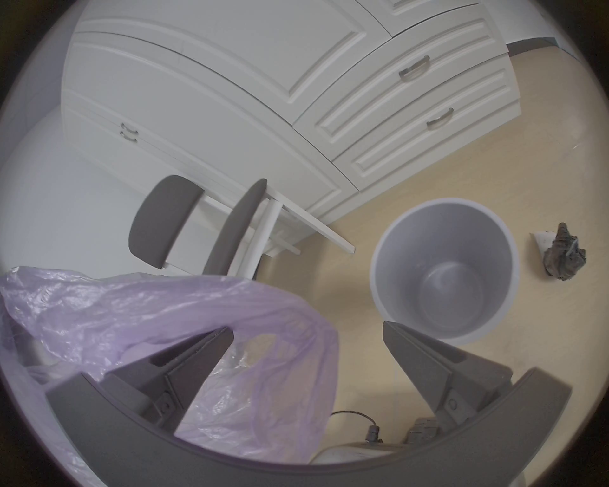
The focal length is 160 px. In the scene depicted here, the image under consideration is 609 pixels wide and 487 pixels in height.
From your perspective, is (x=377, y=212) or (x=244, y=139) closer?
(x=244, y=139)

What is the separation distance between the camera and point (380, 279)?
274mm

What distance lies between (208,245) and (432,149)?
4.270 ft

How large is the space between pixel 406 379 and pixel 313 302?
46.0 cm

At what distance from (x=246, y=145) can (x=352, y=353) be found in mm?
782

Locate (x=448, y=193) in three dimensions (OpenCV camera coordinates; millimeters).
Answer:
(469, -165, 416)

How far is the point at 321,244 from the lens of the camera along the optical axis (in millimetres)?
826

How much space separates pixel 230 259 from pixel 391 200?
609mm

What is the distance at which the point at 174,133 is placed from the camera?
44.5 centimetres

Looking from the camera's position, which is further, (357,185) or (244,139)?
(357,185)

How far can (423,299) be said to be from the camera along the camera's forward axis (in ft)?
1.195

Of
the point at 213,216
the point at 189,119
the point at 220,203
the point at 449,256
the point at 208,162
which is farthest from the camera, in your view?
the point at 213,216

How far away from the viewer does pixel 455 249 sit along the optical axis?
0.949ft

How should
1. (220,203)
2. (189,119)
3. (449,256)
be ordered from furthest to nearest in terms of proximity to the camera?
1. (220,203)
2. (189,119)
3. (449,256)

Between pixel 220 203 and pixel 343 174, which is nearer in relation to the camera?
pixel 343 174

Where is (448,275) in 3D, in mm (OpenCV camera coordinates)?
(373, 81, 337)

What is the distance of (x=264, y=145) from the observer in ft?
1.673

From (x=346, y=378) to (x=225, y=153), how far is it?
0.881 metres

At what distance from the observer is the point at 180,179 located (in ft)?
1.877

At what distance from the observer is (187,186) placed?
23.14 inches

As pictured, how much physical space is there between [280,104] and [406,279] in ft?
1.917

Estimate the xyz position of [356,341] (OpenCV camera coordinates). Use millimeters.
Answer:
(166, 309, 460)

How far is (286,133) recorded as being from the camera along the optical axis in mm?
474
